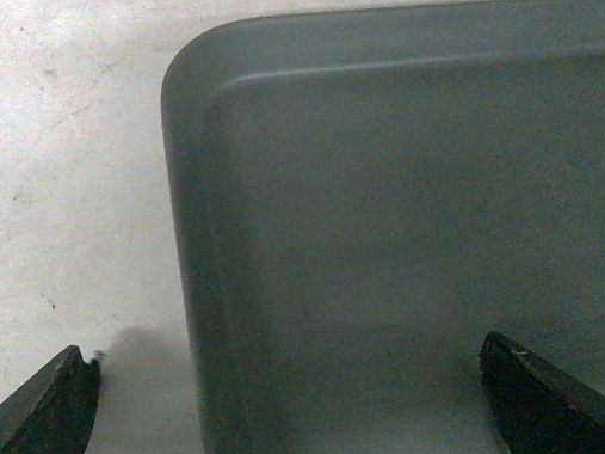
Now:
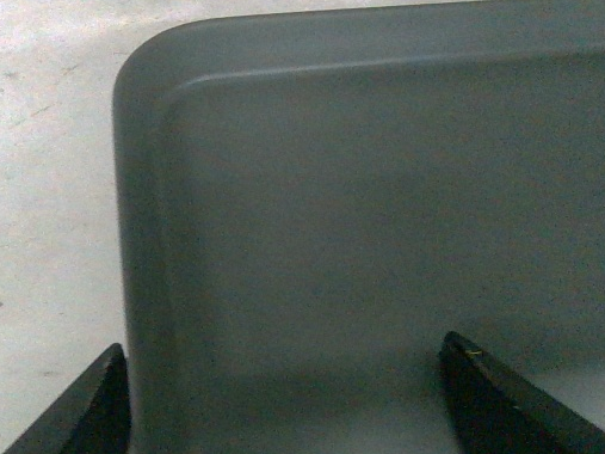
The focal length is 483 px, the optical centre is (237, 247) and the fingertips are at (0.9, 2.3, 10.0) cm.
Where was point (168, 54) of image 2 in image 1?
[213, 53]
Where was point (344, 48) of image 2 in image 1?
[379, 47]
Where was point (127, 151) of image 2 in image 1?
[176, 151]
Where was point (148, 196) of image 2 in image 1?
[195, 199]
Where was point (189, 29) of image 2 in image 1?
[230, 28]
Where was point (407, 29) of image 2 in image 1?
[436, 28]
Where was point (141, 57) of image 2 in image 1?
[187, 57]
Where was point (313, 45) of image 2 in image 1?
[351, 45]
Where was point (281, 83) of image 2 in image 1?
[324, 83]
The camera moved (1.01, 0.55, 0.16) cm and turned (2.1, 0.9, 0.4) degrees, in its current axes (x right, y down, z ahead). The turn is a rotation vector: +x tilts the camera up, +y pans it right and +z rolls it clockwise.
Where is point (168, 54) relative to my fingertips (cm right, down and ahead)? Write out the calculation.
In image 1: (213, 53)
Lens distortion: small
Without the rotation = (213, 53) rotated by (-2.1, -0.9, -0.4) degrees = (204, 73)
Shift in x = 204 − 168 = 36 px
Pixels from centre = 204 − 237 = -33 px
Depth = (focal length × move right − pixels from centre × move ahead) ÷ shift = (483 × 1.01 − (-33) × 0.16) ÷ 36 = (487.83 − (-5.28)) ÷ 36 = 493.11 ÷ 36 = 13.7 cm
Right of the camera = (x − centre x) × depth ÷ focal length = (168 − 237) × 13.7 ÷ 483 = -2.0 cm
Down from the camera = (y − centre y) × depth ÷ focal length = (54 − 247) × 13.7 ÷ 483 = -5.5 cm
Offset = (right, down, depth) − fingertips = (-2.0, -5.5, 13.7) − (0.9, 2.3, 10.0) = (-2.9, -7.8, 3.7) cm
Would the fingertips close on that exact spot? no
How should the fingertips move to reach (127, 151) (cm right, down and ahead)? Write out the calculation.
In image 1: (176, 151)
Lens distortion: small
Without the rotation = (176, 151) rotated by (-2.1, -0.9, -0.4) degrees = (168, 170)
Shift in x = 168 − 127 = 41 px
Pixels from centre = 168 − 237 = -69 px
Depth = (focal length × move right − pixels from centre × move ahead) ÷ shift = (483 × 1.01 − (-69) × 0.16) ÷ 41 = (487.83 − (-11.04)) ÷ 41 = 498.87 ÷ 41 = 12.2 cm
Right of the camera = (x − centre x) × depth ÷ focal length = (127 − 237) × 12.2 ÷ 483 = -2.8 cm
Down from the camera = (y − centre y) × depth ÷ focal length = (151 − 247) × 12.2 ÷ 483 = -2.4 cm
Offset = (right, down, depth) − fingertips = (-2.8, -2.4, 12.2) − (0.9, 2.3, 10.0) = (-3.7, -4.7, 2.2) cm
Would the fingertips close on that exact spot? no
